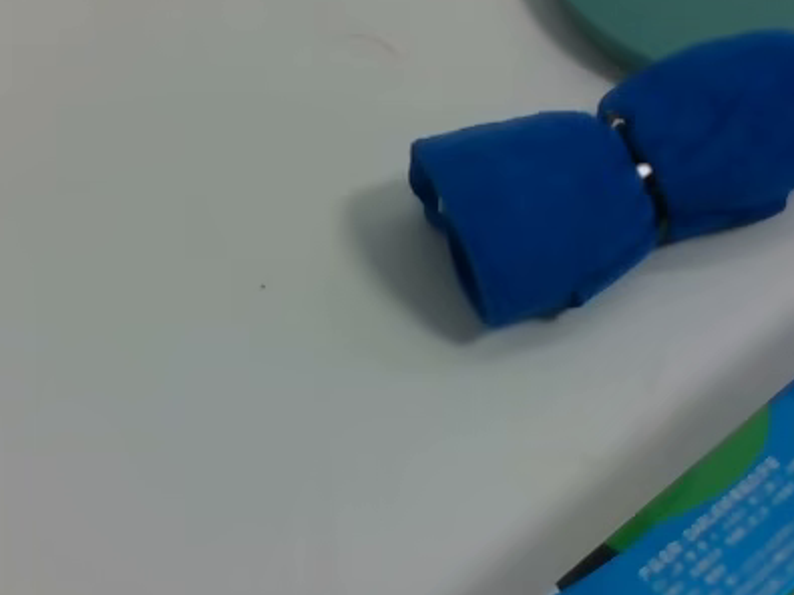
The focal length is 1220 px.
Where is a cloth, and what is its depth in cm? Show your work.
Location: (547, 202)
Edge pixels: (618, 85), (671, 241)
Span in pixels = sqrt((671 - 618)**2 + (241 - 85)**2) = 165 px
Real span ~ 6.1 cm
Distance from the camera = focal length * real span / span in pixels = 1220 * 6.1 / 165 = 45.1 cm
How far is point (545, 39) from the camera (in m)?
0.553
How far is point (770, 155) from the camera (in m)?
0.438
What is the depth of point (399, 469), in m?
0.418
